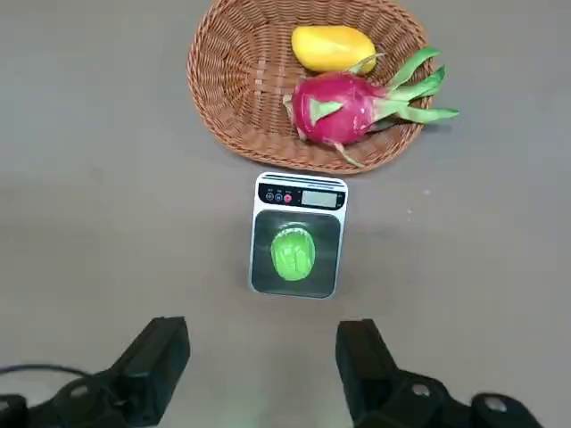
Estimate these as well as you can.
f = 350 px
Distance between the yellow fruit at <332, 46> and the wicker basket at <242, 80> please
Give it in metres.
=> roughly 0.150 m
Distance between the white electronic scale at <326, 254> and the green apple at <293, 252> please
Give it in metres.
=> roughly 0.091 m
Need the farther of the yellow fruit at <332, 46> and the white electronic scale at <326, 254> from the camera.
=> the white electronic scale
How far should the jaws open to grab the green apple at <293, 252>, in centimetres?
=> roughly 6.5 cm
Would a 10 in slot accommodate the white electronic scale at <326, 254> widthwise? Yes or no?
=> yes
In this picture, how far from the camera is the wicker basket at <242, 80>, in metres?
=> roughly 0.537 m
